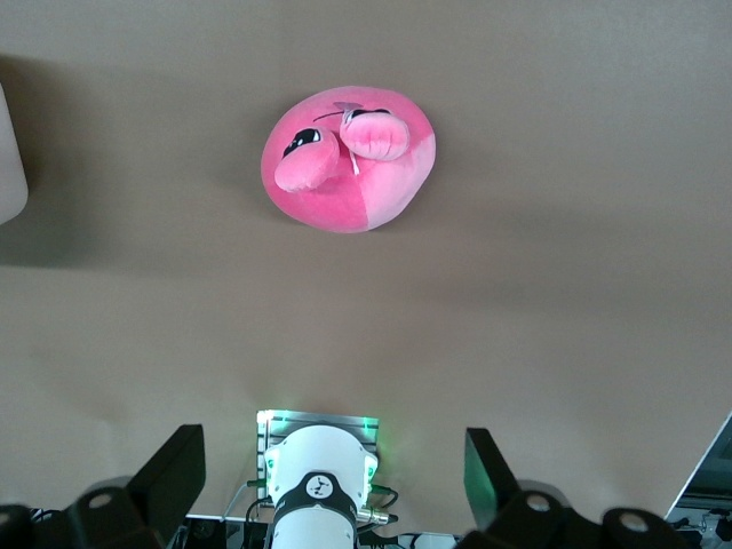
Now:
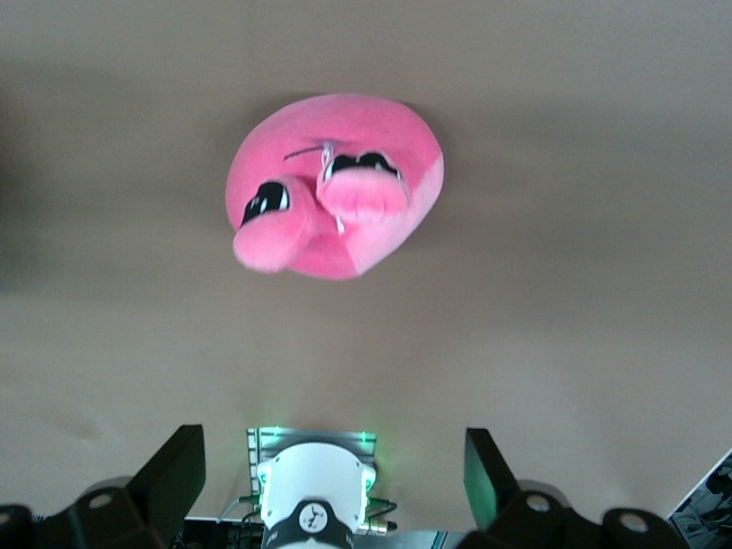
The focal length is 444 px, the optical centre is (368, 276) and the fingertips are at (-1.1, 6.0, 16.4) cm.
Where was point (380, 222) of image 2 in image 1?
[387, 154]
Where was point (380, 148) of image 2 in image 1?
[387, 109]
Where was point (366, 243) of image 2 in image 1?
[375, 186]
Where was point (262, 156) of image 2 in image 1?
[296, 121]
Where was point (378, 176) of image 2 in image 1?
[386, 117]
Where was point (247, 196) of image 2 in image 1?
[284, 146]
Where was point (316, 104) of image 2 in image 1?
[337, 90]
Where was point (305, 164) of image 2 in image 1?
[330, 122]
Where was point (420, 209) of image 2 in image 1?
[417, 172]
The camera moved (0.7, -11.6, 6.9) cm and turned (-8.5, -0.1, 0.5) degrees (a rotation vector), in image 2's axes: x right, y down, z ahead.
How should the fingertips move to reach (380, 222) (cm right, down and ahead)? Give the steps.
Match in image 1: (387, 154)
Lens distortion: small
Corrected for the turn = (387, 154) rotated by (8.5, 0.1, -0.5) degrees = (387, 79)
Shift in y = 79 - 222 = -143 px
Pixels from centre = 79 - 276 = -197 px
Depth = (focal length * move down - pixels from centre * move ahead) / shift = (444 * (-11.6) - (-197) * 6.9) / (-143) = (-5150.4 - (-1359.3)) / (-143) = -3791.1 / (-143) = 26.5 cm
Right of the camera = (x - centre x) * depth / focal length = (380 - 368) * 26.5 / 444 = 0.7 cm
Down from the camera = (y - centre y) * depth / focal length = (222 - 276) * 26.5 / 444 = -3.2 cm
From the fingertips = (right, down, depth) - fingertips = (0.7, -3.2, 26.5) - (-1.1, 6.0, 16.4) = (1.8, -9.2, 10.1) cm
Would closing now pinch that exact spot? no
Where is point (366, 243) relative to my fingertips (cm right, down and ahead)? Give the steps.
Match in image 1: (375, 186)
Lens distortion: small
Corrected for the turn = (375, 186) rotated by (8.5, 0.1, -0.5) degrees = (375, 115)
Shift in y = 115 - 243 = -128 px
Pixels from centre = 115 - 276 = -161 px
Depth = (focal length * move down - pixels from centre * move ahead) / shift = (444 * (-11.6) - (-161) * 6.9) / (-128) = (-5150.4 - (-1110.9)) / (-128) = -4039.5 / (-128) = 31.6 cm
Right of the camera = (x - centre x) * depth / focal length = (366 - 368) * 31.6 / 444 = -0.1 cm
Down from the camera = (y - centre y) * depth / focal length = (243 - 276) * 31.6 / 444 = -2.3 cm
From the fingertips = (right, down, depth) - fingertips = (-0.1, -2.3, 31.6) - (-1.1, 6.0, 16.4) = (1.0, -8.3, 15.2) cm
Would closing now pinch that exact spot? no
